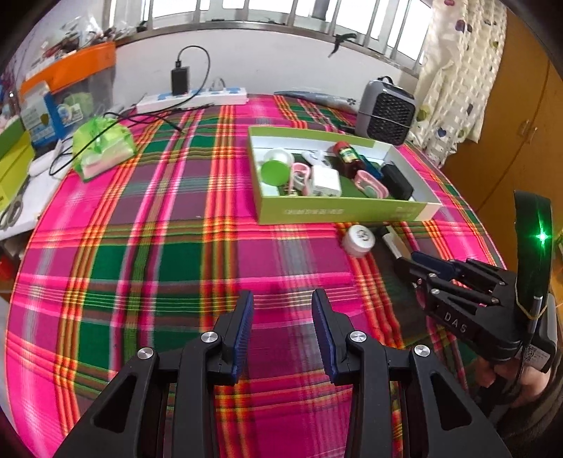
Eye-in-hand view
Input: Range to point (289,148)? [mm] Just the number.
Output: 292
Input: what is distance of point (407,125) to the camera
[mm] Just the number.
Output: 326
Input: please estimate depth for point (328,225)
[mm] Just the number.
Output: 214
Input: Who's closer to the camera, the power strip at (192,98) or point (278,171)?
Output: point (278,171)
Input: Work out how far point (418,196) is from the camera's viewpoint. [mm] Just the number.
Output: 267
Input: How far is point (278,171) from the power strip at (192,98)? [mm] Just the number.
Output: 327
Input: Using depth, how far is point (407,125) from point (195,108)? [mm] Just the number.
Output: 430
